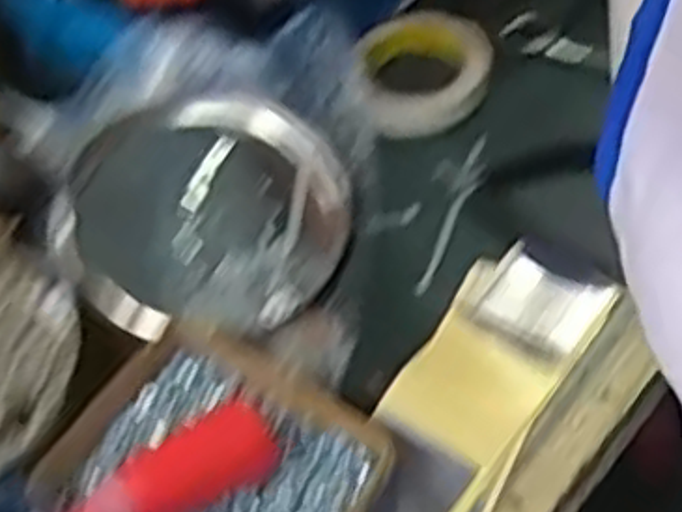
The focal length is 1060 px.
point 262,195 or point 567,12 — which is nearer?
point 262,195

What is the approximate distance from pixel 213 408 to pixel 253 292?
9.8 cm

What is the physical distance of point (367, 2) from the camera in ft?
2.764

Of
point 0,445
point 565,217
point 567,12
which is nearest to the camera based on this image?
point 0,445

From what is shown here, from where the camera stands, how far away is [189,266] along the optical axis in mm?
760

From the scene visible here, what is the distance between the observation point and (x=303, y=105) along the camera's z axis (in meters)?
0.806

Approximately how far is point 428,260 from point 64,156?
10.36 inches

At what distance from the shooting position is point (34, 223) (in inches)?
29.98

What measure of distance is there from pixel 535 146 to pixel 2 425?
0.412m

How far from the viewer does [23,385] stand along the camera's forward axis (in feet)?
2.332

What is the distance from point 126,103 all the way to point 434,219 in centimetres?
23.6

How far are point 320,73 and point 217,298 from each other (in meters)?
0.190

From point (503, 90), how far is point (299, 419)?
1.059 feet

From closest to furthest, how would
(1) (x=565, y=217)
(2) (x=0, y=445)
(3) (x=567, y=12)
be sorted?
(2) (x=0, y=445) → (1) (x=565, y=217) → (3) (x=567, y=12)

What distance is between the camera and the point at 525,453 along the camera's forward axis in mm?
641

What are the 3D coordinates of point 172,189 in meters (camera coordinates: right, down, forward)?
(-0.116, -0.046, 0.779)

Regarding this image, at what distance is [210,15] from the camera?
81.3 centimetres

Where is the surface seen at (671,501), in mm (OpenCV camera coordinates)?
(312, 233, 968)

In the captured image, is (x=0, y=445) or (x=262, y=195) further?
(x=262, y=195)

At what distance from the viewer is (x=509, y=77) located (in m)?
0.835

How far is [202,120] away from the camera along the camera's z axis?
0.791m

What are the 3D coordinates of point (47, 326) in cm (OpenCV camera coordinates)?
(-19.0, 4.7, 73.8)

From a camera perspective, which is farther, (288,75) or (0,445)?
(288,75)
